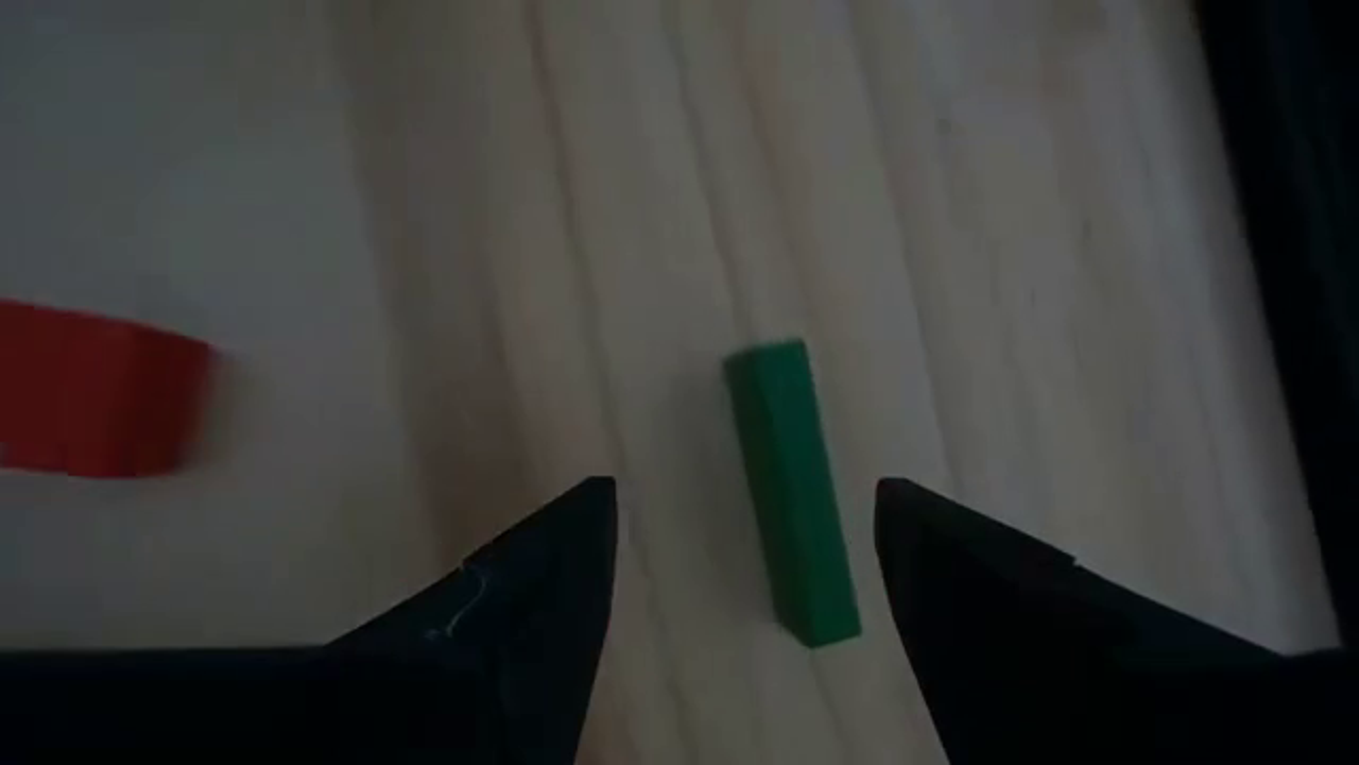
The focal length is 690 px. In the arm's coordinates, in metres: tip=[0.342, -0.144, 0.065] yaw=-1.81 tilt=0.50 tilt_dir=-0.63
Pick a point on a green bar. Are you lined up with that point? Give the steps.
Green bar: at (790, 494)
Spot straight below the gripper: (670, 482)
Error right in the image ≈ 0.025 m
Error up in the image ≈ -0.002 m
Image right, in the arm's axes = (cos(yaw), sin(yaw)) = (cos(-1.81), sin(-1.81)) = (-0.237, -0.972)
Image up, in the arm's axes = (-sin(yaw), cos(yaw)) = (0.972, -0.237)
Move = error right · image right + error up · image up = 0.025 · (-0.237, -0.972) + (-0.002) · (0.972, -0.237) = (-0.008, -0.024) m
Goal = tip + move = (0.342, -0.144) + (-0.008, -0.024) = (0.334, -0.168) m
Length of the move = √((-0.008)² + (-0.024)²) = 0.025 m
Lined up (within 0.02 m)? 0.025 ≥ 0.02, so no
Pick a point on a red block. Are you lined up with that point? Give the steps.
Red block: at (96, 415)
Spot straight below the gripper: (670, 482)
Error right in the image ≈ -0.114 m
Error up in the image ≈ 0.013 m
Image right, in the arm's axes = (cos(yaw), sin(yaw)) = (cos(-1.81), sin(-1.81)) = (-0.237, -0.972)
Image up, in the arm's axes = (-sin(yaw), cos(yaw)) = (0.972, -0.237)
Move = error right · image right + error up · image up = -0.114 · (-0.237, -0.972) + 0.013 · (0.972, -0.237) = (0.040, 0.108) m
Goal = tip + move = (0.342, -0.144) + (0.040, 0.108) = (0.382, -0.036) m
Length of the move = √(0.040² + 0.108²) = 0.115 m
Lined up (within 0.02 m)? 0.115 ≥ 0.02, so no
